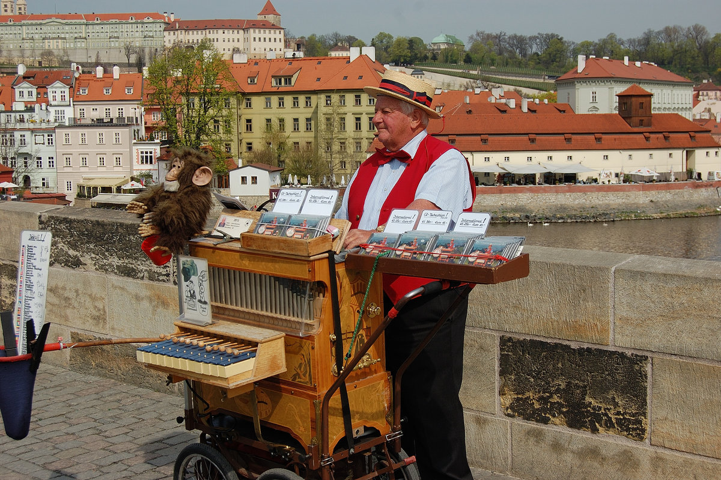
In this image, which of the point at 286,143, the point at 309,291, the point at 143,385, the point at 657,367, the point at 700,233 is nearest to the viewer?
the point at 309,291

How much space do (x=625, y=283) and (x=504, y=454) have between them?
40.5 inches

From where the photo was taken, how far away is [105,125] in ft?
216

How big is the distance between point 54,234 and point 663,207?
6507 cm

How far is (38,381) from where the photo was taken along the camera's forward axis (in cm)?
567

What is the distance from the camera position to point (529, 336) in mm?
3693

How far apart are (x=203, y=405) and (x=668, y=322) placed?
187cm

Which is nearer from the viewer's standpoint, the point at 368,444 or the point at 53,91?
the point at 368,444

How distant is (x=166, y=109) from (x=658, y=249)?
104 feet

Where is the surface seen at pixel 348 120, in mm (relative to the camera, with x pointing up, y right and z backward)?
(9924, -972, -68812)

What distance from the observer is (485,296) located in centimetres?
383

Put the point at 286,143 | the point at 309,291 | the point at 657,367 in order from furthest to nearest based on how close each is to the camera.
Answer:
the point at 286,143
the point at 657,367
the point at 309,291

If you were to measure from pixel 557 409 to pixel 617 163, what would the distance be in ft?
237

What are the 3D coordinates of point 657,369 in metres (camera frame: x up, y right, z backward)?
(-0.52, 1.19, -3.32)

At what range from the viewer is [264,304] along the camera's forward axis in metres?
2.95

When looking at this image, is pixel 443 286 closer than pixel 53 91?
Yes

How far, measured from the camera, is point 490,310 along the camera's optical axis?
3.82 meters

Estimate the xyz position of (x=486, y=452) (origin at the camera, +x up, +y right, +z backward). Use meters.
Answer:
(-1.00, 0.60, -3.92)

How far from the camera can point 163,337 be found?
3135 mm

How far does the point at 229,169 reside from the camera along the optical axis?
59.4 meters

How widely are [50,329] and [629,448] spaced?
422 centimetres

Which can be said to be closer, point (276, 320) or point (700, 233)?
point (276, 320)

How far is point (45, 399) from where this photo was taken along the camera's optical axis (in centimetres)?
522
